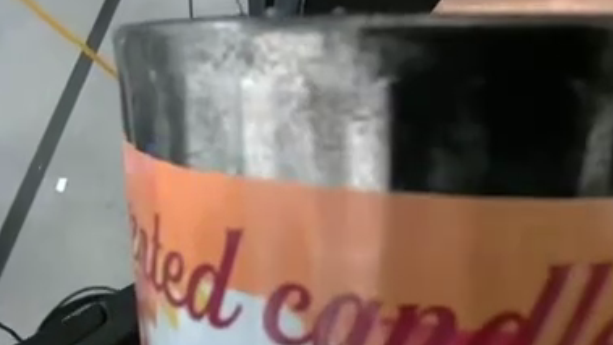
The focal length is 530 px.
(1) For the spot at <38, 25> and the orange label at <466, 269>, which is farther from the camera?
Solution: The spot at <38, 25>.
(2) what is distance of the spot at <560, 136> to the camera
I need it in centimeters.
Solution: ~3.8cm.
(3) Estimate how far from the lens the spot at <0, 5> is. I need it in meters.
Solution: ~2.351m.
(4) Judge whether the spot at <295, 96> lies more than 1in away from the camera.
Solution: Yes.
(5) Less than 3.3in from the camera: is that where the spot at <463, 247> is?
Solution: Yes.
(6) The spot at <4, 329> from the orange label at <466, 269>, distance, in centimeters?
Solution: ~172.4cm.
